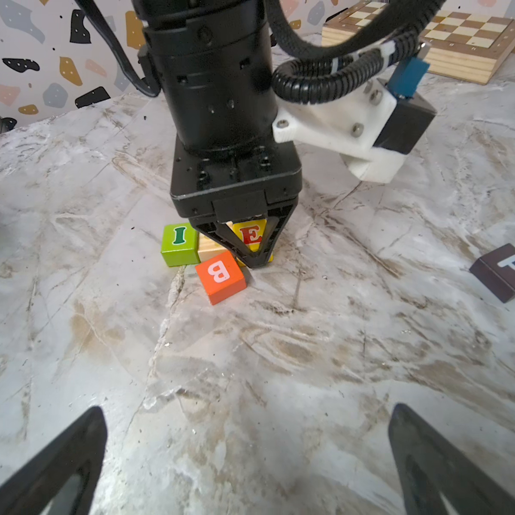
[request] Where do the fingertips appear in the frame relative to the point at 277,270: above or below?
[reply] below
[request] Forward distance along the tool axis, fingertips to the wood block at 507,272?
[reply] 10.8 centimetres
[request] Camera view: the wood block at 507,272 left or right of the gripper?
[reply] right
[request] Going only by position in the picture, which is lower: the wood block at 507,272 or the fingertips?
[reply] the fingertips
